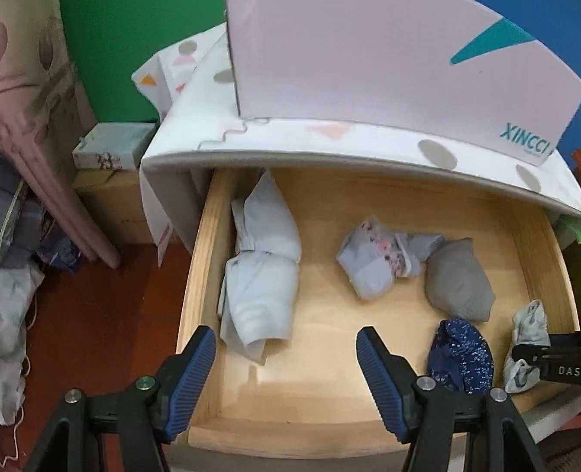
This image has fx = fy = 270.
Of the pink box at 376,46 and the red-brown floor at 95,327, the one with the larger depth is the red-brown floor.
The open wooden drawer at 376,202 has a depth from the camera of 32 centimeters.
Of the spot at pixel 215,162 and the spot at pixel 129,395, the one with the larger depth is the spot at pixel 215,162.
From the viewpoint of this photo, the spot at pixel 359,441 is 12 centimeters away.
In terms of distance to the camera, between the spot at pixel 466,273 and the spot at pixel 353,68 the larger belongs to the spot at pixel 466,273.
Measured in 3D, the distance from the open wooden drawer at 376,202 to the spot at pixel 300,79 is 21 centimeters.
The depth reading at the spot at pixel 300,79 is 15 centimeters.
